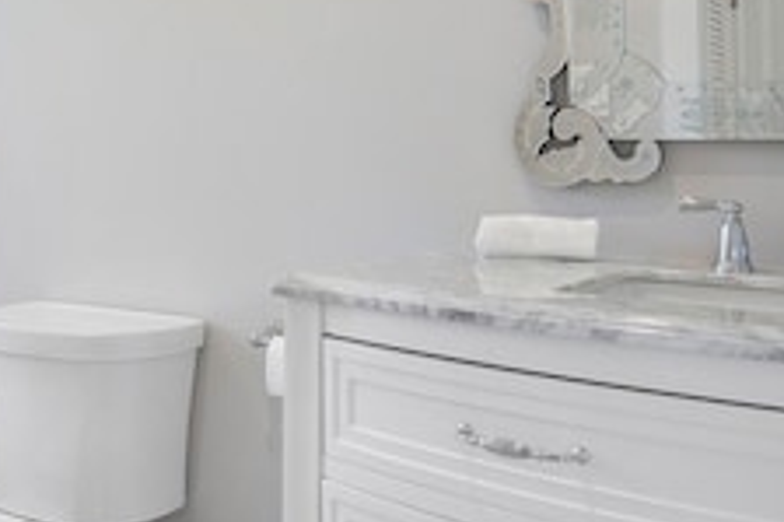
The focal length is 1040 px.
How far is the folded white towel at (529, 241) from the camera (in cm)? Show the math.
Opposite edges: (473, 235), (599, 241)
Actual size ≈ 18.0 cm
Size in pixels = √((599 − 473)² + (241 − 235)²) = 126 px
Distance from the camera = focal length × actual size ÷ size in pixels = 1040 × 18.0 ÷ 126 = 148.6 cm
